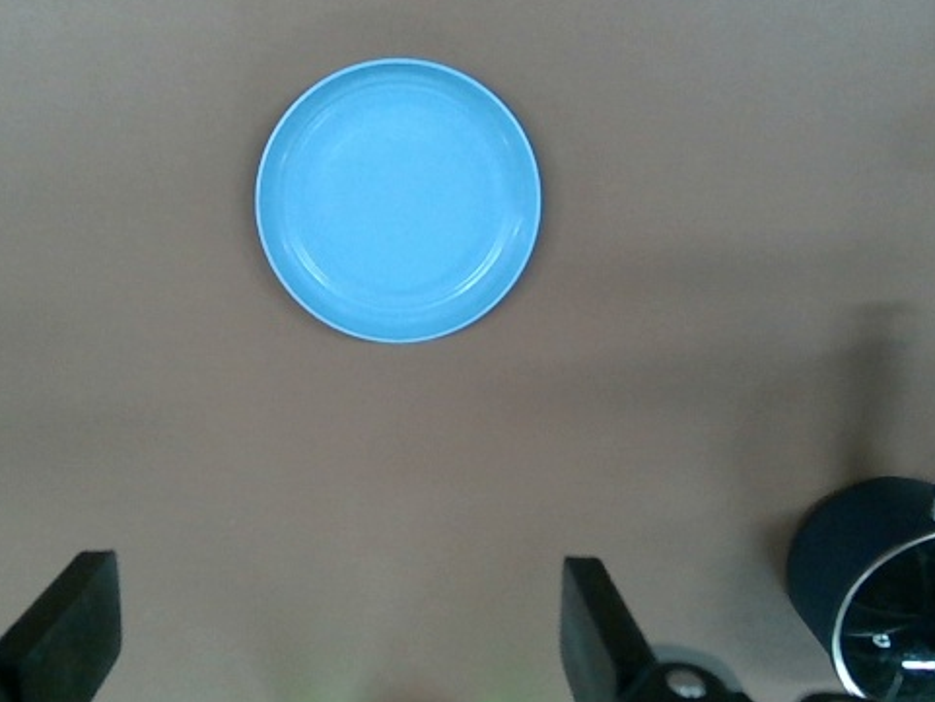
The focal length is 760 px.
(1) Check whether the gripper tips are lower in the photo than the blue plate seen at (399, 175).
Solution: Yes.
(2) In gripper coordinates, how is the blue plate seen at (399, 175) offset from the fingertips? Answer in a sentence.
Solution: Move 1.6 cm to the right, 10.4 cm up and 38.6 cm forward.
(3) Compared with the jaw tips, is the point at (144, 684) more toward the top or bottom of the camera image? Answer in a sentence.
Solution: The point at (144, 684) is nearer the bottom of the camera image than the jaw tips.
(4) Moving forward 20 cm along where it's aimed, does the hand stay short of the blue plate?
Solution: Yes
